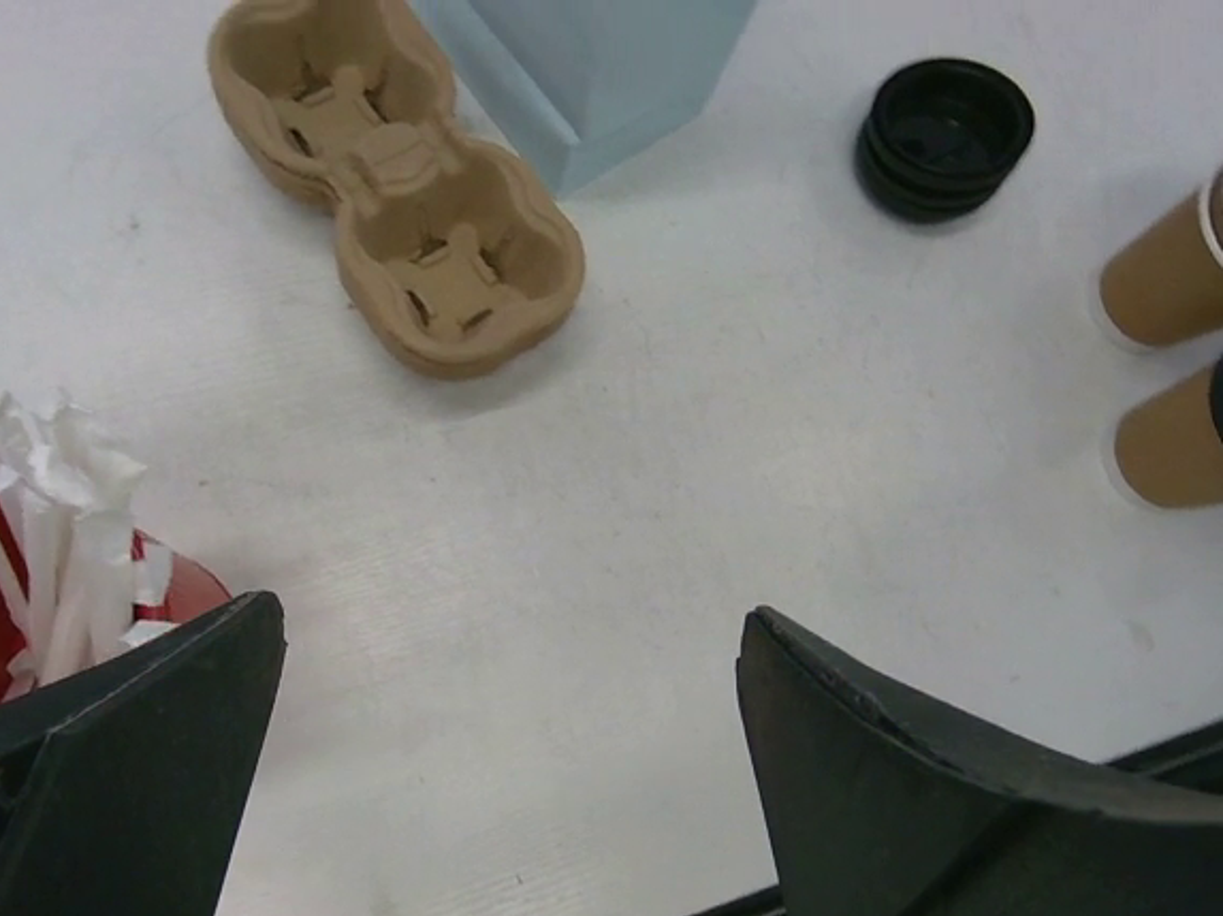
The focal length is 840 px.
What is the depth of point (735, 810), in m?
0.422
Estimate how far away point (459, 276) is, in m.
0.432
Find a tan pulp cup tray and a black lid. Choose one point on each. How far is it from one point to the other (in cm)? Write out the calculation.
Tan pulp cup tray: at (457, 250), depth ≈ 43.4 cm
Black lid: at (946, 133), depth ≈ 48.5 cm
Gap in the image plane ≈ 29.3 cm
Depth gap = 48.5 − 43.4 = 5.1 cm
Total distance = √(gap in the image plane² + depth gap²) = √(29.3² + 5.1²) = 29.7 cm
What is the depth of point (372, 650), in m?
0.412
